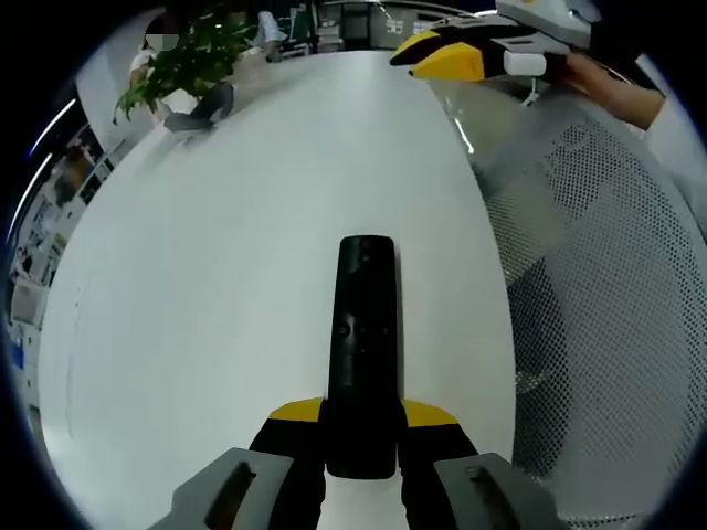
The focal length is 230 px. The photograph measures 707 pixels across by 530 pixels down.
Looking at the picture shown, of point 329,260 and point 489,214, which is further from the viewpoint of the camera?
point 489,214

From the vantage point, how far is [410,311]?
0.149 meters

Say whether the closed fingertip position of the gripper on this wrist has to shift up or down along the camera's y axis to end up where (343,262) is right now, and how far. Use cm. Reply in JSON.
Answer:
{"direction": "up", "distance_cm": 6.3}

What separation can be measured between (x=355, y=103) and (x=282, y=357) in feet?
1.294

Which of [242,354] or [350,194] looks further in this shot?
[350,194]

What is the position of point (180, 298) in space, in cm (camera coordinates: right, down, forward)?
(-16.0, 1.3, 15.4)

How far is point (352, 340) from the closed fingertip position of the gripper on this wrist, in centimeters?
2.5

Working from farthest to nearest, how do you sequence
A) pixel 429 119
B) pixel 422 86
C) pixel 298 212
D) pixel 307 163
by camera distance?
pixel 422 86, pixel 429 119, pixel 307 163, pixel 298 212

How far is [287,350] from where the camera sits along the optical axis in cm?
13.8

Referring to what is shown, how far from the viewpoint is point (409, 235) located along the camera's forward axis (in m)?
0.176

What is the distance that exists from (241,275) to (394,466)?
0.540ft

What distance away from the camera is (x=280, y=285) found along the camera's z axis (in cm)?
15.9

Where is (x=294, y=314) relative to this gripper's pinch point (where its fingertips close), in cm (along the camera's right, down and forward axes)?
(-4.5, -3.0, 2.5)

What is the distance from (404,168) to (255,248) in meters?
0.163

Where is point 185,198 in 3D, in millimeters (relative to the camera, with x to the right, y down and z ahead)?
(-229, -109, 215)

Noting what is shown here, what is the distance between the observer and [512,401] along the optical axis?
11.9cm

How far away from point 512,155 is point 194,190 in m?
0.370

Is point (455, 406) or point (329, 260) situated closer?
point (455, 406)

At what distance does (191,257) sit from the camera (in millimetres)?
173

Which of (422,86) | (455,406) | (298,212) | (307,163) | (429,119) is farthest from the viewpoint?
(422,86)

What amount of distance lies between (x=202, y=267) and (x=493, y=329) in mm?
235

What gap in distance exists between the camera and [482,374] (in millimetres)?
129

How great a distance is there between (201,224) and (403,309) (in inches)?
8.33

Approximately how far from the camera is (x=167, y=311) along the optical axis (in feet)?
0.489

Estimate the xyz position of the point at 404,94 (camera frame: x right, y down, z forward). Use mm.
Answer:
(74, -364, 335)

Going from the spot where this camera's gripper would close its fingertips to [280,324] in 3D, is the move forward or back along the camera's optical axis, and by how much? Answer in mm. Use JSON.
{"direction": "forward", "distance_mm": 22}

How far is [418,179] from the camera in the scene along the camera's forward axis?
0.682 feet
